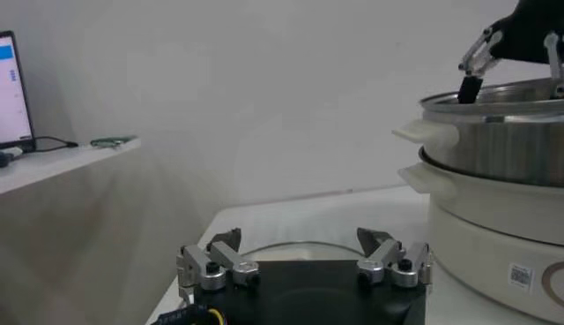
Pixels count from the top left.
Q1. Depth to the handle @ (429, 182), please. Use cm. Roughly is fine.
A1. 33cm

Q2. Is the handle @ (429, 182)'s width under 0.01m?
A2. No

